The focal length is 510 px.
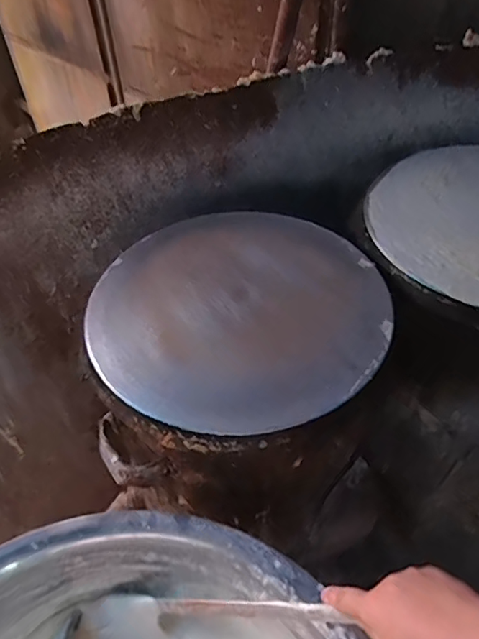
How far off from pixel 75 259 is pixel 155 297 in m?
0.314

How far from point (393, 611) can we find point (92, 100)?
5.652 ft

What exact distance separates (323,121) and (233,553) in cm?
71.6

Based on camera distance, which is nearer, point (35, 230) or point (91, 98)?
point (35, 230)

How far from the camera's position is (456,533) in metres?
1.354

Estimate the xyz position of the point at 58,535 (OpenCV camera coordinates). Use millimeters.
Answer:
(-197, 236, 557)

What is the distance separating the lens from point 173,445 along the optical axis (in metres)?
0.540

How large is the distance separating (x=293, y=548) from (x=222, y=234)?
49.1cm

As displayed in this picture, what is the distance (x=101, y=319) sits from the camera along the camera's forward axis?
63.9cm

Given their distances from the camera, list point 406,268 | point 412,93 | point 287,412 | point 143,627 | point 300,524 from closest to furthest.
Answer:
point 287,412 < point 143,627 < point 406,268 < point 300,524 < point 412,93

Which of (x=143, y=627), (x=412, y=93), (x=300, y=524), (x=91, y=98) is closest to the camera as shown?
(x=143, y=627)

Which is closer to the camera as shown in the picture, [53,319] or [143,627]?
[143,627]

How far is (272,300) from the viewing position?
0.638 metres

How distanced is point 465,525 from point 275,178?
1023mm

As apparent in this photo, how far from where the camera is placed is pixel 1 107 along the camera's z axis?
212.7cm

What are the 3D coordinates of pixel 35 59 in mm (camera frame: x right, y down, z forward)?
(-725, -925, 1815)

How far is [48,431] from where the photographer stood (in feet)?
3.467

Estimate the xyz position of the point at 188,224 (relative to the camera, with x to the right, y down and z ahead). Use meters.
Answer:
(-0.078, -0.143, 0.771)

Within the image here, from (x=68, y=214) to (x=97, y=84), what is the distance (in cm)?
100.9

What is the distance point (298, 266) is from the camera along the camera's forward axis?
2.258ft

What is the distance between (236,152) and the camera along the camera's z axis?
902mm

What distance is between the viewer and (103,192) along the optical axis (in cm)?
84.5

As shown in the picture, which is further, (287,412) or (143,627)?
(143,627)
